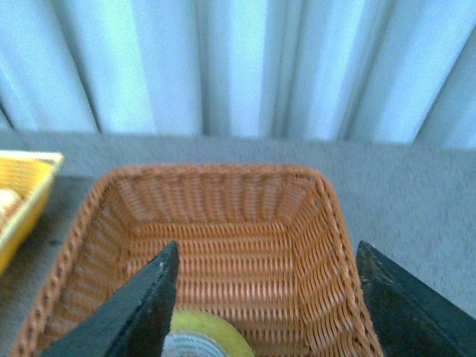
Checking the brown basket near (224,208) against the tape near (205,334), the one nearer my gripper is the tape.
